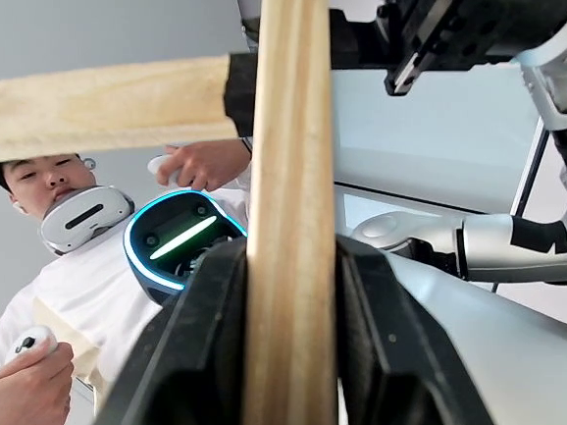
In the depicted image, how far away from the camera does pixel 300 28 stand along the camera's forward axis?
93mm

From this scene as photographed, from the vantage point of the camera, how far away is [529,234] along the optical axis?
31.1 cm

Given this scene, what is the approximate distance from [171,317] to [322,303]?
33 millimetres

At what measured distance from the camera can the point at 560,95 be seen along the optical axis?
216mm

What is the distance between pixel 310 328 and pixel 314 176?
38 millimetres

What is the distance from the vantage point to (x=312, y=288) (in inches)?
2.70

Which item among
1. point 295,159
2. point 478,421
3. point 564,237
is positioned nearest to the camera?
point 478,421

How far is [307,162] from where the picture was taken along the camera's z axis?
8.0 centimetres

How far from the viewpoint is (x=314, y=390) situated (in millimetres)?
63

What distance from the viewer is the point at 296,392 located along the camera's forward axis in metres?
0.063

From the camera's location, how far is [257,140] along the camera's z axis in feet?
0.276

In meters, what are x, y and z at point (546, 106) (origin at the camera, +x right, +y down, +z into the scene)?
(0.201, -0.081, 0.231)

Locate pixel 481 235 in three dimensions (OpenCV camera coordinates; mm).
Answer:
(216, 25, 326)

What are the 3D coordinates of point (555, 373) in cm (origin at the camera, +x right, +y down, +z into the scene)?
(16.3, 9.6, 16.9)

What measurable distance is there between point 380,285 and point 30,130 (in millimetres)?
125

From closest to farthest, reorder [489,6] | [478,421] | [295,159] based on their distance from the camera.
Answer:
[478,421] < [295,159] < [489,6]

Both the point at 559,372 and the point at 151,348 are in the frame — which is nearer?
the point at 151,348

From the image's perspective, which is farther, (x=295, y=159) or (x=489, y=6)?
(x=489, y=6)

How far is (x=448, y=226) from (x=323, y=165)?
322 millimetres

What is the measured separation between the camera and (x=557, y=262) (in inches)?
11.66

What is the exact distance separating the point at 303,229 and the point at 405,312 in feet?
0.097

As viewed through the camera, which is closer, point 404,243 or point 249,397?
point 249,397

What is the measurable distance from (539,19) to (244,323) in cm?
21.9
